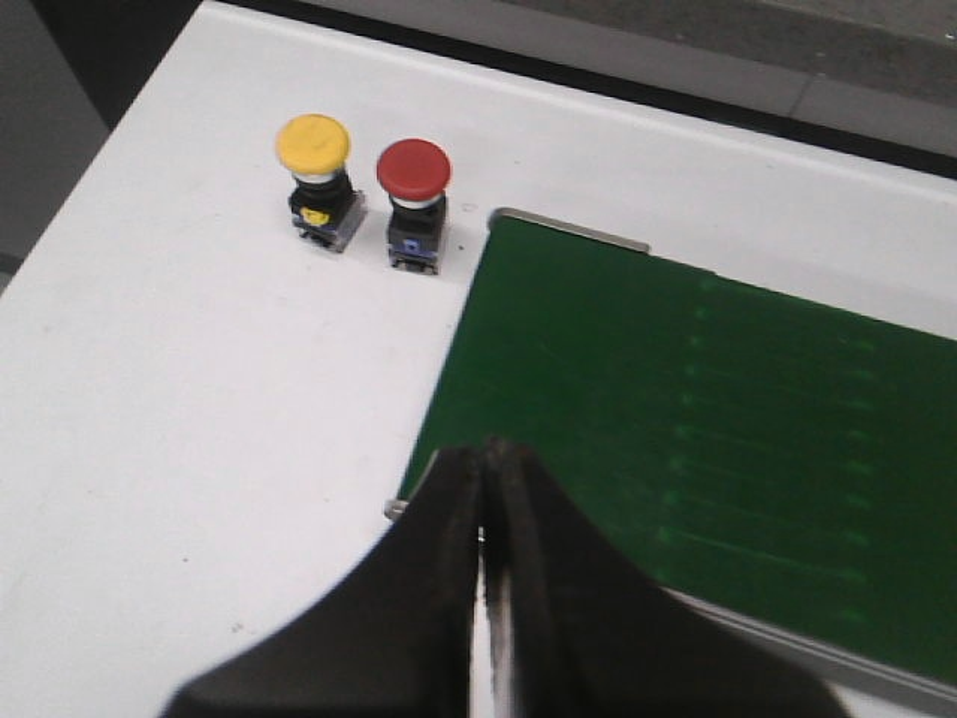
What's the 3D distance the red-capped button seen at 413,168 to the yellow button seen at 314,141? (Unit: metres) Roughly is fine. That's roughly 0.05 metres.
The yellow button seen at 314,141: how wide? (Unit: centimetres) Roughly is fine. It's about 4 centimetres across.
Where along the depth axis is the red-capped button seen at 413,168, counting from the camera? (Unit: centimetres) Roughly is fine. 38 centimetres from the camera.
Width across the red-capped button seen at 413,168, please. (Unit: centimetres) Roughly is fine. Somewhere near 4 centimetres.
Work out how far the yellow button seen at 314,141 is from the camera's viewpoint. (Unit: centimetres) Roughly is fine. Around 38 centimetres.
